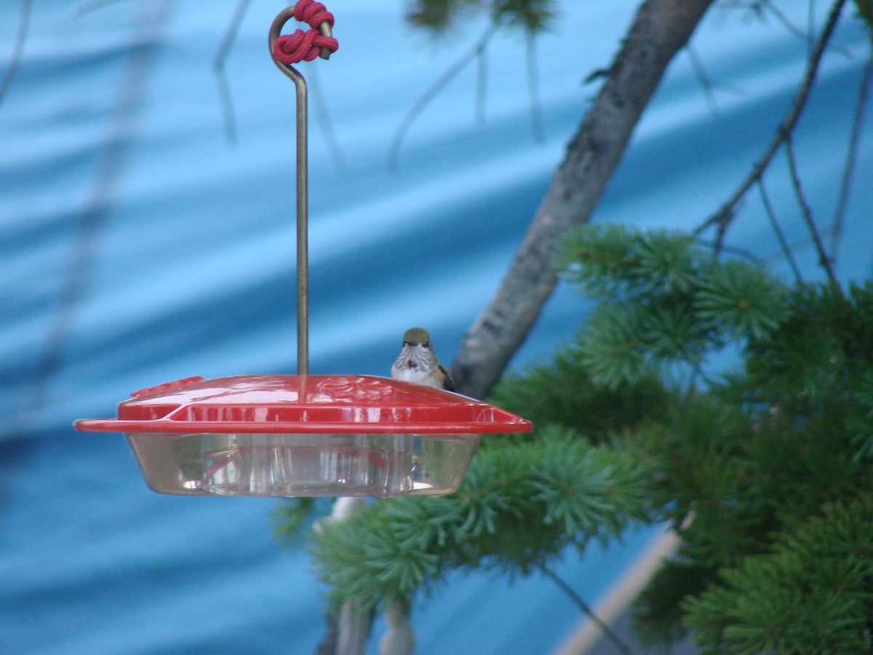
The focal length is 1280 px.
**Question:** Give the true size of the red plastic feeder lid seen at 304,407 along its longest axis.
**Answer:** It's 15.5 centimetres long.

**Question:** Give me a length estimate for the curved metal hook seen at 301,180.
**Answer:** I make the curved metal hook seen at 301,180 about 14.5 centimetres.

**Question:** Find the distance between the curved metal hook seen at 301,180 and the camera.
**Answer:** Maybe 50.2 centimetres.

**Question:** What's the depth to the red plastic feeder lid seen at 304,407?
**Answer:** About 42.9 centimetres.

